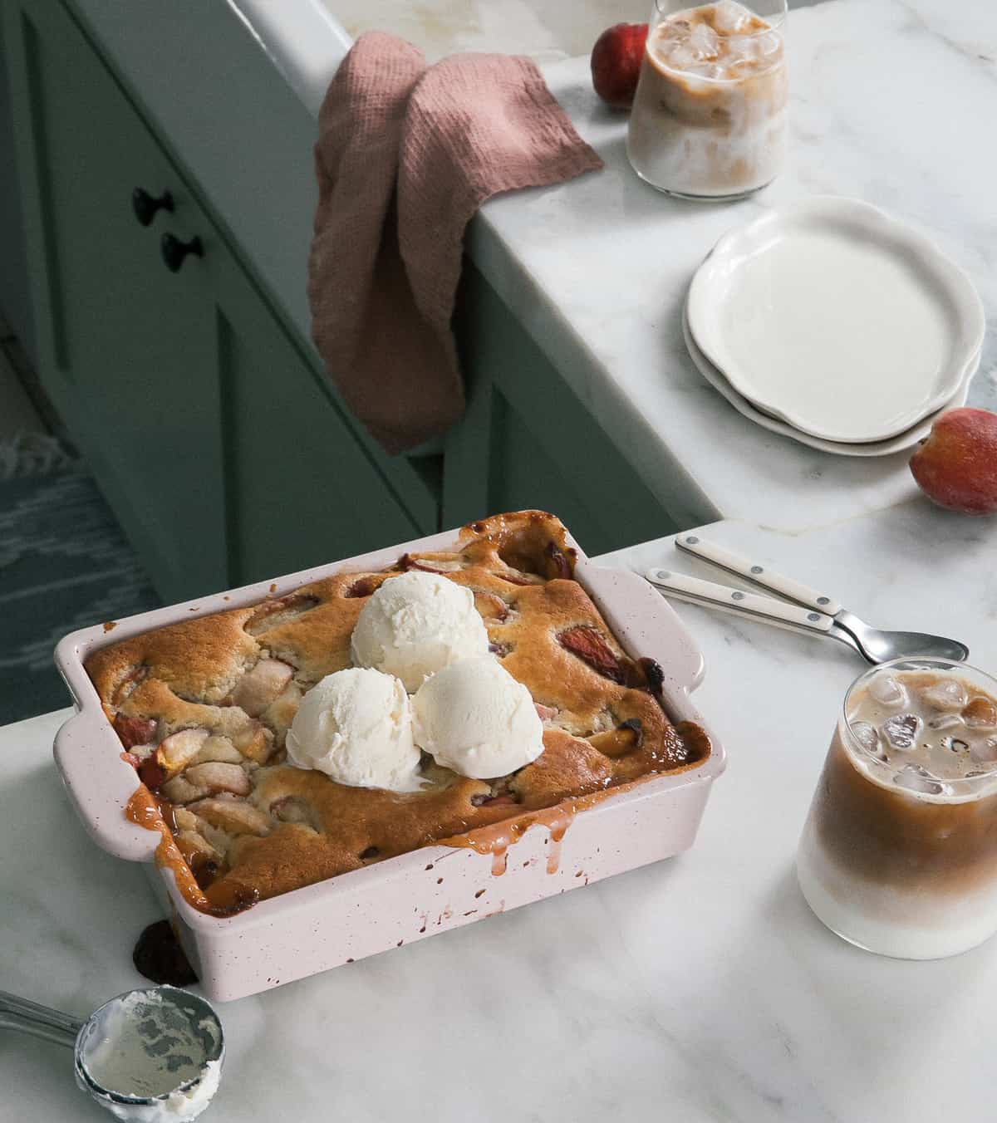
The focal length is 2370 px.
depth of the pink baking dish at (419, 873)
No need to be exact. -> 1.0 m
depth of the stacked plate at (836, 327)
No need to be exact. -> 1.4 m
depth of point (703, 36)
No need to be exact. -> 1.5 m
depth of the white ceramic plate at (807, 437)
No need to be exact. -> 1.3 m
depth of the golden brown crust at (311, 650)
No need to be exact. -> 1.1 m
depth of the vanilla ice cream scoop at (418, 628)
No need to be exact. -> 1.1 m
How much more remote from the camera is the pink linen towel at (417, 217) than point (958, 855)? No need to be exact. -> 0.5 m
